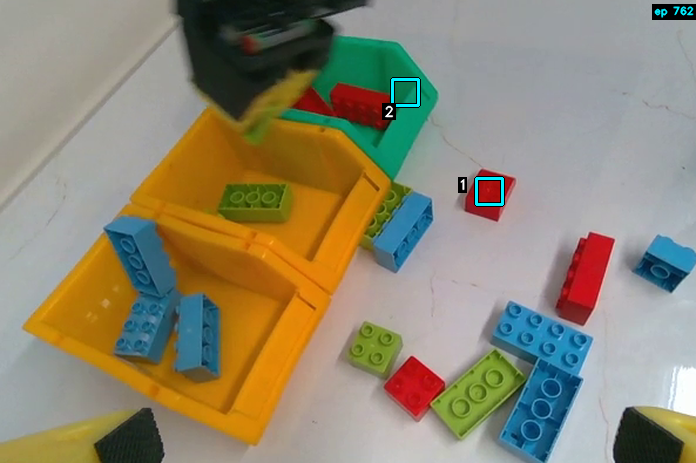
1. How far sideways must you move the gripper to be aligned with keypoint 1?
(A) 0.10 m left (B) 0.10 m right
(B) 0.10 m right
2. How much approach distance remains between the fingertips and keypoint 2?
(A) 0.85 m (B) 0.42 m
(B) 0.42 m
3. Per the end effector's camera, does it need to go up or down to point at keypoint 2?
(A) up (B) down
(A) up
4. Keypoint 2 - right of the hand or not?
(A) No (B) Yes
(B) Yes
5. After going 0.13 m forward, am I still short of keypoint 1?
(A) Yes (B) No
(A) Yes
